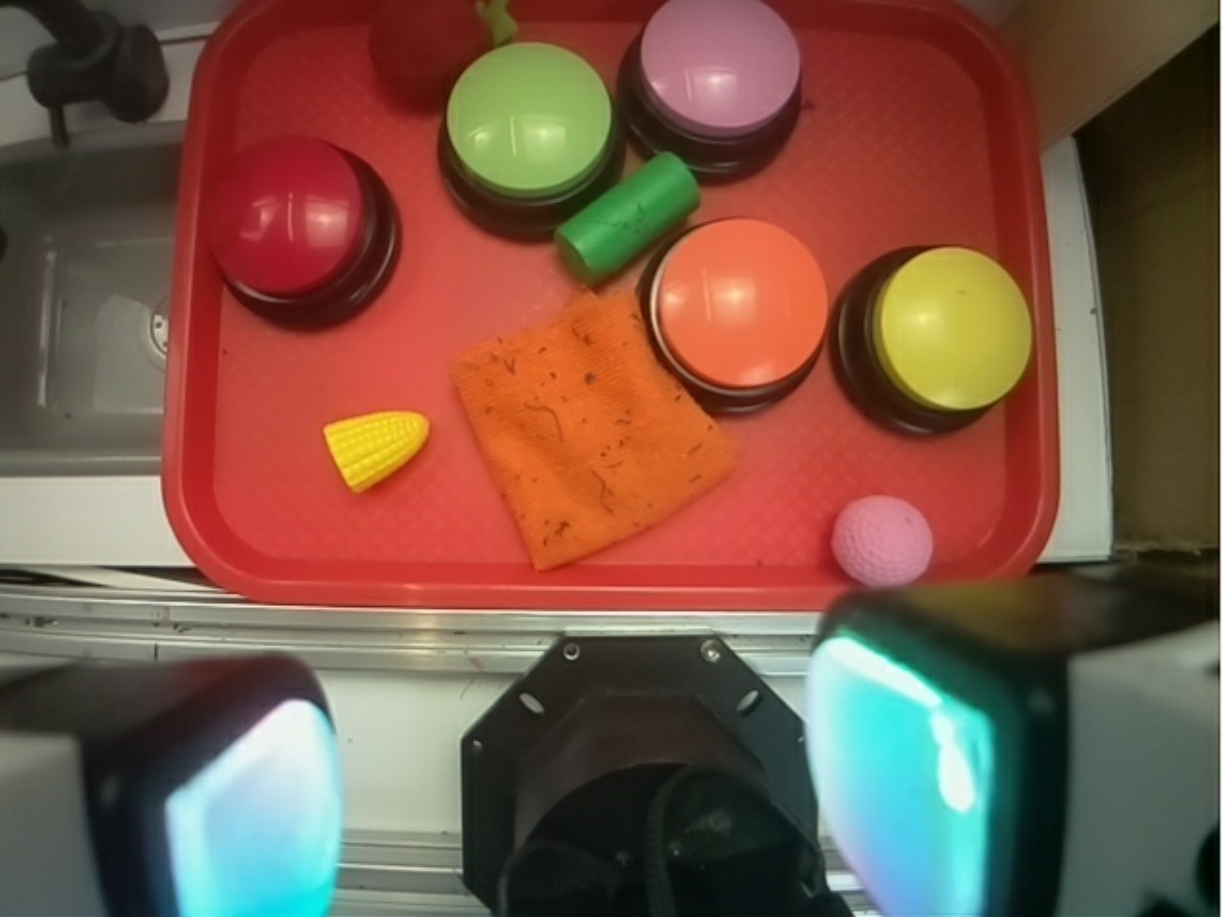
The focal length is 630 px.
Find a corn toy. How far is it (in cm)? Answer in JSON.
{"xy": [379, 447], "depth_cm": 26.2}
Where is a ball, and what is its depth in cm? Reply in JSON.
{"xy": [883, 541], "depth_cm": 26.3}
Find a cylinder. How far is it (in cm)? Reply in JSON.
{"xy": [631, 214], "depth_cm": 26.6}
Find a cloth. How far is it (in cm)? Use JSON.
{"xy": [587, 425], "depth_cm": 26.3}
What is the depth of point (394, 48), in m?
0.275
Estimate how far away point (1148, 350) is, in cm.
29.4
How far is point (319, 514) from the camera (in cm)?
28.4
